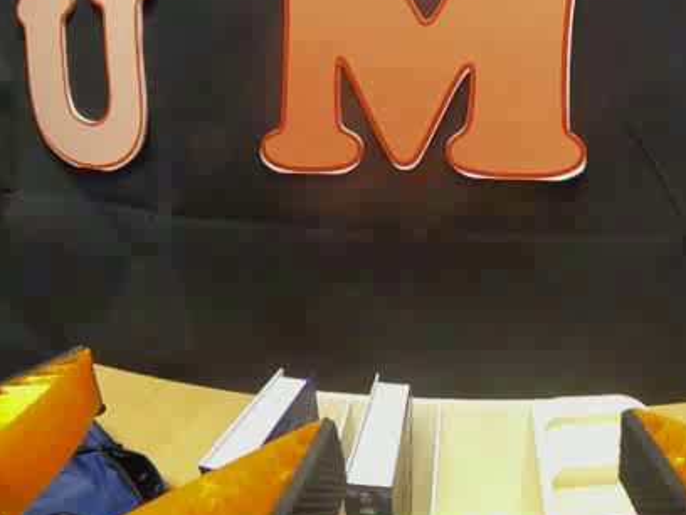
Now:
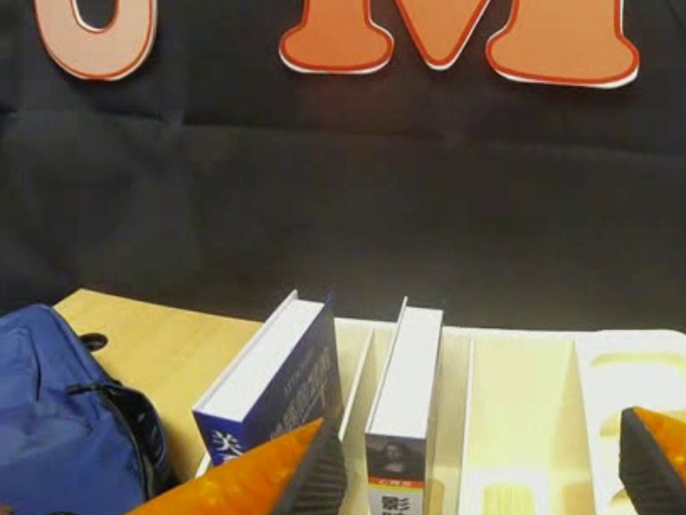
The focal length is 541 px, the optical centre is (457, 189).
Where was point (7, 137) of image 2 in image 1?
[6, 217]
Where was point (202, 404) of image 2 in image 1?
[204, 460]
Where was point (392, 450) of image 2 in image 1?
[365, 496]
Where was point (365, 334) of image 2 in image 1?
[343, 405]
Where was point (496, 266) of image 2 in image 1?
[466, 342]
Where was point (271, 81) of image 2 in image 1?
[253, 177]
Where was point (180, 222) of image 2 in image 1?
[172, 303]
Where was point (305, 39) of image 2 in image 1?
[283, 142]
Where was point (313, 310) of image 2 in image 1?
[298, 385]
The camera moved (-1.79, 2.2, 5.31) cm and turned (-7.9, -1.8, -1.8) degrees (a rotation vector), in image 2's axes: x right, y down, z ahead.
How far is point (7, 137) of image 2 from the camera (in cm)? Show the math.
In image 1: (6, 217)
Lens distortion: too large to triangulate
Estimated depth ≈ 58.9 cm
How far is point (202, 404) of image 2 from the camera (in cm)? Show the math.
In image 1: (204, 460)
Lens distortion: too large to triangulate
Estimated depth ≈ 21.8 cm
